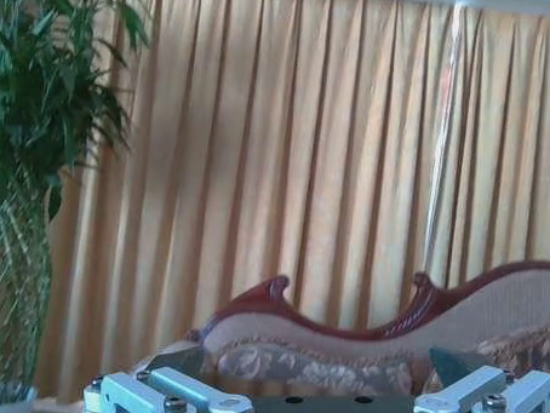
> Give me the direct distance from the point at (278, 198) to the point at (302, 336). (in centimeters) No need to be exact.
86
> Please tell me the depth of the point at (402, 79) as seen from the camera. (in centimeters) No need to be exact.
248
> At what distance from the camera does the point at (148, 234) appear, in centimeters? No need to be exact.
248
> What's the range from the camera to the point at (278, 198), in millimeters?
2464
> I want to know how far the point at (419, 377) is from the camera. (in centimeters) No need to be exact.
164
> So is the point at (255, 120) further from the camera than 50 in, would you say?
yes
